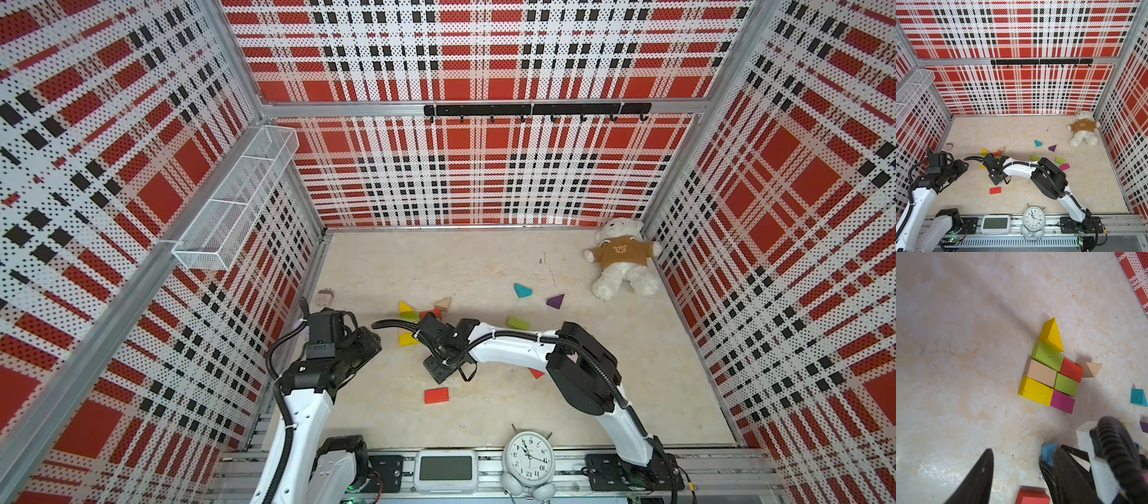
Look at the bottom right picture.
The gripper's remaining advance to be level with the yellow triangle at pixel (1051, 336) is 179 mm.
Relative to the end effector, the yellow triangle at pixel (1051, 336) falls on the right.
